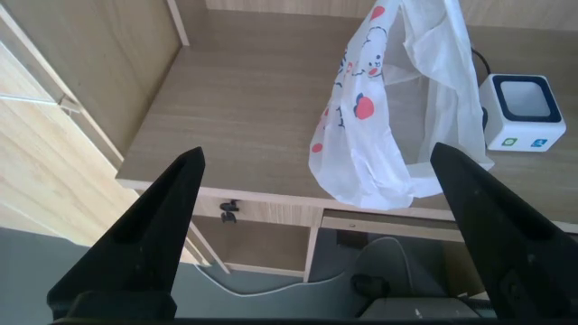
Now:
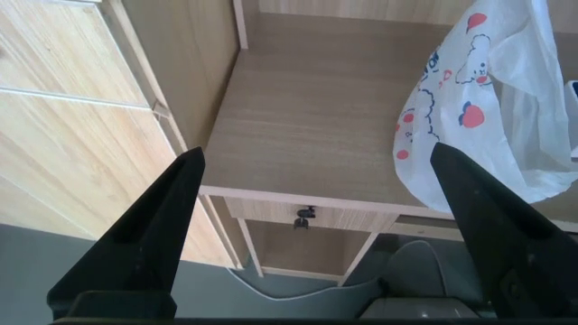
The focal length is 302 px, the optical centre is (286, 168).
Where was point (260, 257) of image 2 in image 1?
[222, 254]
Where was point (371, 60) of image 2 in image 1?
[310, 56]
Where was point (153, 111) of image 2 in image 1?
[61, 106]
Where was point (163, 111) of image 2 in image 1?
[74, 106]
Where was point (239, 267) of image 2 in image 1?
[206, 264]
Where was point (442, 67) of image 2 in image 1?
[348, 59]
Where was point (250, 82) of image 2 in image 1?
[186, 78]
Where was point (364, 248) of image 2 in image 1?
[311, 243]
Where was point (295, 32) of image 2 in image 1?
[240, 29]
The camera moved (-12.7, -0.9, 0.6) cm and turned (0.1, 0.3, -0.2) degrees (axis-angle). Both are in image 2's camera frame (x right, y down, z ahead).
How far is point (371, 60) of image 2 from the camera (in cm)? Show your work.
Match in image 1: (310, 56)
Lens distortion: small
Without the rotation = (310, 56) rotated by (-0.1, -0.3, 0.2) degrees = (309, 57)
Shift in x = 309 - 371 = -62 px
Pixels from centre = 309 - 286 = 23 px
Depth = (focal length × move right - pixels from centre × move ahead) / shift = (302 × (-12.7) - 23 × 0.6) / (-62) = (-3835.4 - 13.8) / (-62) = -3849.2 / (-62) = 62.1 cm
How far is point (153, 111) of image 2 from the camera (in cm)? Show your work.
Match in image 1: (61, 106)
Lens distortion: small
Without the rotation = (61, 106) rotated by (-0.1, -0.3, 0.2) degrees = (59, 106)
Shift in x = 59 - 153 = -94 px
Pixels from centre = 59 - 286 = -227 px
Depth = (focal length × move right - pixels from centre × move ahead) / shift = (302 × (-12.7) - (-227) × 0.6) / (-94) = (-3835.4 - (-136.2)) / (-94) = -3699.2 / (-94) = 39.4 cm
